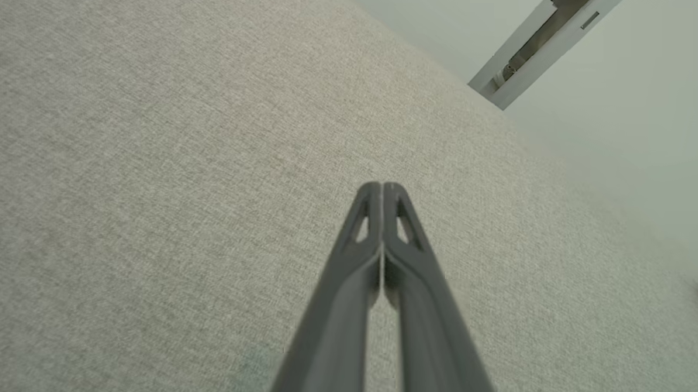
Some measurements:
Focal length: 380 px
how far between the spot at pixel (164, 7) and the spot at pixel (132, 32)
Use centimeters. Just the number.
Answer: 3.8
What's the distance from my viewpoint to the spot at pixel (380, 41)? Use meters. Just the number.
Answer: 0.372
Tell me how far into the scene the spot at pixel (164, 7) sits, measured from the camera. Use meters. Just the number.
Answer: 0.237
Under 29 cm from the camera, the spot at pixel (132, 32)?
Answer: yes
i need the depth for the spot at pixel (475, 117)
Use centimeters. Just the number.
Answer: 37.6
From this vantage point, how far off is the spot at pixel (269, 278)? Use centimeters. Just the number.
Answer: 17.6
